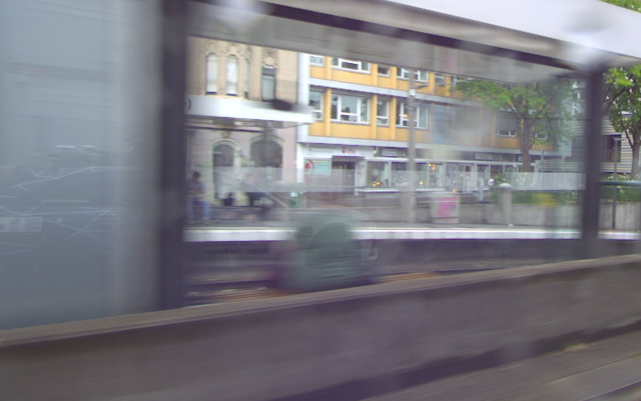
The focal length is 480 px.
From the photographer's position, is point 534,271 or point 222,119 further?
point 534,271

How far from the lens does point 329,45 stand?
14.9 feet

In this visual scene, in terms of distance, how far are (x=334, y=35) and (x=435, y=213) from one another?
45.8 ft

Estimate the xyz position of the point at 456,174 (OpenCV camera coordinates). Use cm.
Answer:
(108, -19, 369)

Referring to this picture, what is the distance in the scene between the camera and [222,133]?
2.95 meters

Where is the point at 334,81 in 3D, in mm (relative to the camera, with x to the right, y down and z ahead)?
(906, -7158, 29761)

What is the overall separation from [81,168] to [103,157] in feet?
0.37

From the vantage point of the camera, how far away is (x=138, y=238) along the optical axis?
280cm

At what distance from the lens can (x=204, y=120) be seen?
293 centimetres

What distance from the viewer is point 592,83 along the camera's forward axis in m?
4.24

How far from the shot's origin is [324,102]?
1179 inches

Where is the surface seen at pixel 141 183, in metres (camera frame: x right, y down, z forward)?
(-0.96, -0.09, 2.75)

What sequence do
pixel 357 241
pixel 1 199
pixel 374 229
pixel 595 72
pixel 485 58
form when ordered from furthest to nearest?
pixel 374 229
pixel 595 72
pixel 485 58
pixel 357 241
pixel 1 199

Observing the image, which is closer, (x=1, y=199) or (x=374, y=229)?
(x=1, y=199)

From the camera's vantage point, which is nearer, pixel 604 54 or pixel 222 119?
pixel 222 119

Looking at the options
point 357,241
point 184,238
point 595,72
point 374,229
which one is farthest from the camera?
point 374,229

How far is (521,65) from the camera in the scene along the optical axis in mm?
3958

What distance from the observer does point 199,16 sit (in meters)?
2.92

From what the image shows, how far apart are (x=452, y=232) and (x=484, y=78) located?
880 centimetres

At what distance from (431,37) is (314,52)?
172cm

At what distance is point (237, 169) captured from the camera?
300 centimetres

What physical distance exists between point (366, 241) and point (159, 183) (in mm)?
1443

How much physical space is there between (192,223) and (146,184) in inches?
13.4
